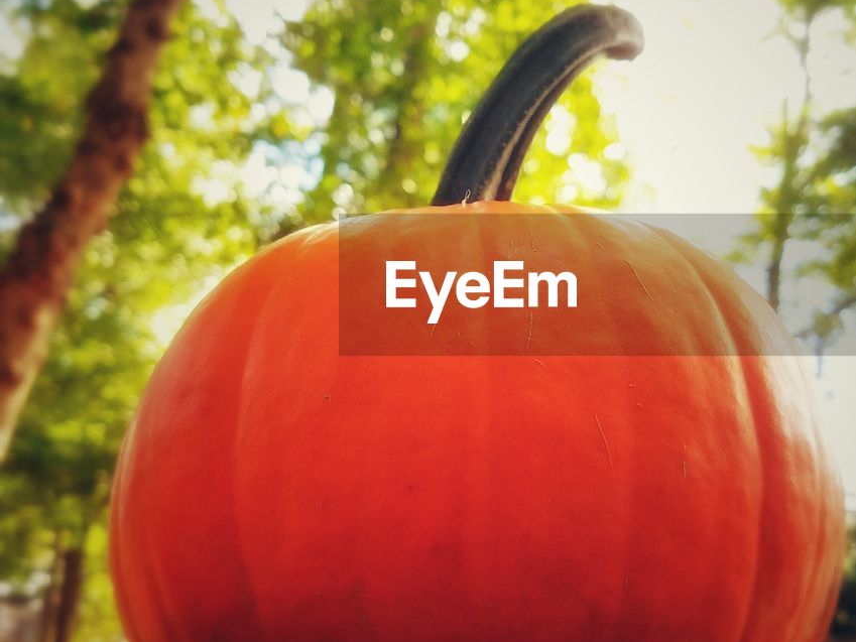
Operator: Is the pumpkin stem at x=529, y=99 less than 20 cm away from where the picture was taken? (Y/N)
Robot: N
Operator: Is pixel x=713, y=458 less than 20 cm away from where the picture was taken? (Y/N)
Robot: N
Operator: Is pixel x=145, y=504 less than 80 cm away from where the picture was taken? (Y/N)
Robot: Y
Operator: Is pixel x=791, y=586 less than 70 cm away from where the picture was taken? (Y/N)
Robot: Y
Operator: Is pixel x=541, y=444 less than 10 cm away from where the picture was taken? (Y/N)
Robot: N
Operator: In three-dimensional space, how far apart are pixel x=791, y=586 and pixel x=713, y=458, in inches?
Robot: 1.4 in
